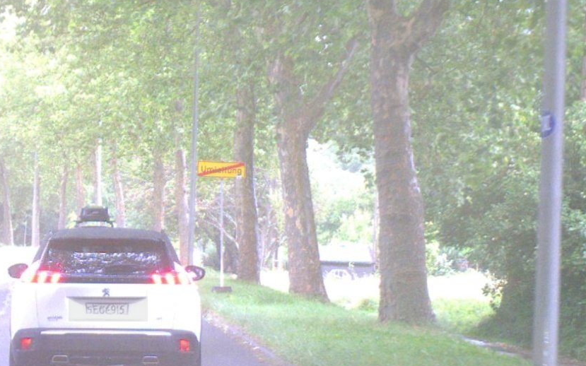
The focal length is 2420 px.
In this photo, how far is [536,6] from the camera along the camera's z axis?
33.3 meters

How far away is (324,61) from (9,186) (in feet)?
87.5

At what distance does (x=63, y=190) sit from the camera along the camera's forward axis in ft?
69.6

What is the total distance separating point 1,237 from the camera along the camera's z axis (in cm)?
2115

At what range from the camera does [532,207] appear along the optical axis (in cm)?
4934

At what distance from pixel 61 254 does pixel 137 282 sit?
70cm

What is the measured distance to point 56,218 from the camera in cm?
2114

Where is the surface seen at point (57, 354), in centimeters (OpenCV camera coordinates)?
(-205, 148, 2102)

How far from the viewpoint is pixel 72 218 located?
69.5 ft

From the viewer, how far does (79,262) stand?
21.1m

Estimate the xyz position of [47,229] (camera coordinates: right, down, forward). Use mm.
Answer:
(-2155, 410, 21225)

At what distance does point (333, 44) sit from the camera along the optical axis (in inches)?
1833

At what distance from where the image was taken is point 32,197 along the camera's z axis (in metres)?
21.1

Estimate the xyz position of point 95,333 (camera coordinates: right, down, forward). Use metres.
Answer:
(-1.72, 1.31, 21.08)
